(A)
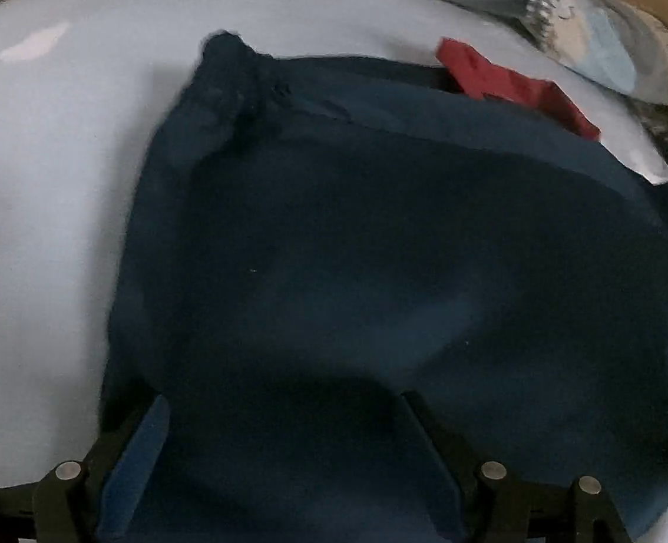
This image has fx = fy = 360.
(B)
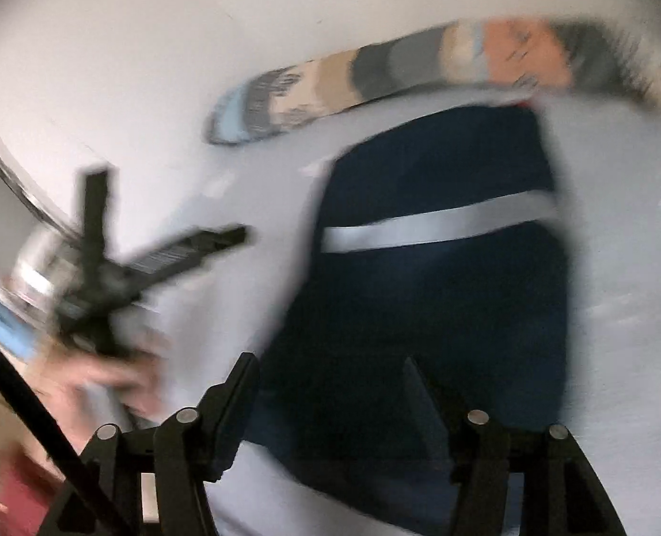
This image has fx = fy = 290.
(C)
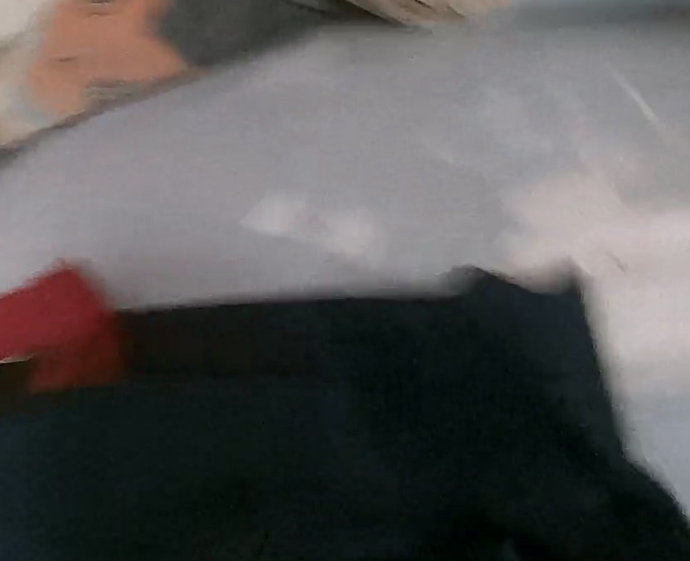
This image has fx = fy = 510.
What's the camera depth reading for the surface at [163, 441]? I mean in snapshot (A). 9.0 cm.
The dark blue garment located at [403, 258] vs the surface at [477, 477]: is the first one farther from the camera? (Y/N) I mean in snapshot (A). Y.
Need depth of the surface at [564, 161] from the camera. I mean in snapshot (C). 21.1 cm.
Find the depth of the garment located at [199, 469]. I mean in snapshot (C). 14.8 cm.
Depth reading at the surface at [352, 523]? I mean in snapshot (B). 14.6 cm.
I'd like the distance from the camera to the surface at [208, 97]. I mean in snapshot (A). 14.7 cm.
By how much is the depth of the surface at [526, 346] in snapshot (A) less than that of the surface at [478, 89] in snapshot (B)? 30.3 cm.
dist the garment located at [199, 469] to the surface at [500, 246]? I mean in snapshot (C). 13.1 cm.
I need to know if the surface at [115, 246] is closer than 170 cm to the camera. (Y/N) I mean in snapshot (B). Y.
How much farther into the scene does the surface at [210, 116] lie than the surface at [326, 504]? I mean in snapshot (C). 23.3 cm.
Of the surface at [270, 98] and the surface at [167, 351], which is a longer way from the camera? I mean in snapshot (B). The surface at [270, 98].
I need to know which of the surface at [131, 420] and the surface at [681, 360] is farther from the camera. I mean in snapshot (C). The surface at [131, 420].
